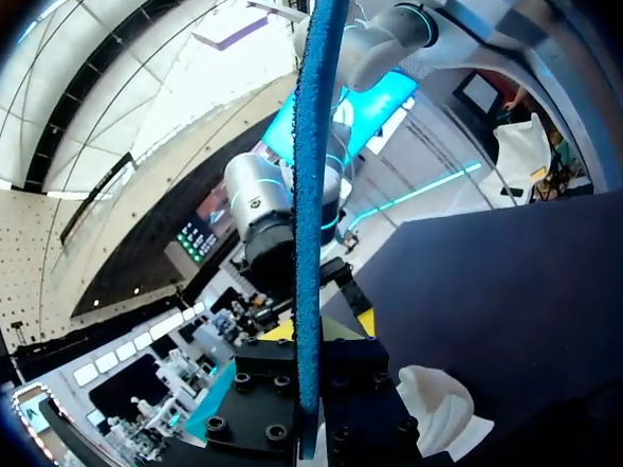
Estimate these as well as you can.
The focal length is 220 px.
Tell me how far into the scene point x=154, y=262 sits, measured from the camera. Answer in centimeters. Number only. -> 613.5
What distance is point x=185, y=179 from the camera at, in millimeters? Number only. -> 5281
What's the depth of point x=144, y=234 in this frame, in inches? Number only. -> 204.8
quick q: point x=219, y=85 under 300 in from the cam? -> yes
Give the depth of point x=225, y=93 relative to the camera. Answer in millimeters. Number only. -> 4470
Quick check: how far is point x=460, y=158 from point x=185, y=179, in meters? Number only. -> 6.236
